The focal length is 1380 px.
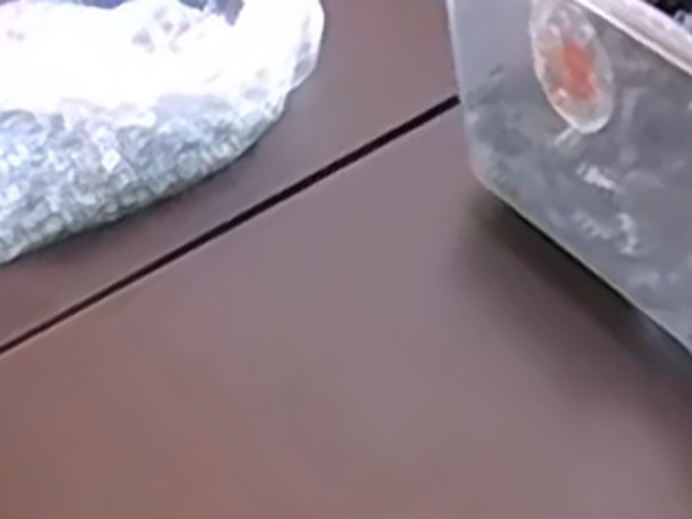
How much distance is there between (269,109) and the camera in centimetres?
56.6

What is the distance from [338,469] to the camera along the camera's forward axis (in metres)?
0.464

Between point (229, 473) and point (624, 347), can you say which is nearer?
point (229, 473)

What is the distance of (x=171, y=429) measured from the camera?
18.27 inches

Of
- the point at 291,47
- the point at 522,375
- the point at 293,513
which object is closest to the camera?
the point at 293,513

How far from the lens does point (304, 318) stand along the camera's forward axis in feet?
1.653

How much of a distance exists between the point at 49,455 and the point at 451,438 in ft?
0.443

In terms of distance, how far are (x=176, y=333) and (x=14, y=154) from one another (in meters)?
0.101

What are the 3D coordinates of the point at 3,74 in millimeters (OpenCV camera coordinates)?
(-137, -74, 544)

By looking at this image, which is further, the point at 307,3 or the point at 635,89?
the point at 307,3

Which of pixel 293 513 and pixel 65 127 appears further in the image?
pixel 65 127

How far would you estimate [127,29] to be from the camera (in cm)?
53.0

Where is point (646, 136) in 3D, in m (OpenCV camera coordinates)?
(0.101, -0.042, 0.472)

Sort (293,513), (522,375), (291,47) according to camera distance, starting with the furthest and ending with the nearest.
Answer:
(291,47) > (522,375) > (293,513)

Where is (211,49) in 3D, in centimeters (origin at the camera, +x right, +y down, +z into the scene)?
(-5.3, -8.3, 54.1)

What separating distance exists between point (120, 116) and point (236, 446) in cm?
14.4

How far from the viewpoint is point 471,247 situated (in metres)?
0.536

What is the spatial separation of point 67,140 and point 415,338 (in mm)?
154

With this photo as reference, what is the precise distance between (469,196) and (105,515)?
0.197 m

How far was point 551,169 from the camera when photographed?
0.485 m

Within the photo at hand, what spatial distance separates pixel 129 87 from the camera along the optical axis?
0.529m

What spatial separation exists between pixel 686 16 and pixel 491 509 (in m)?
0.188

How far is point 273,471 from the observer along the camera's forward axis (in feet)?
1.508
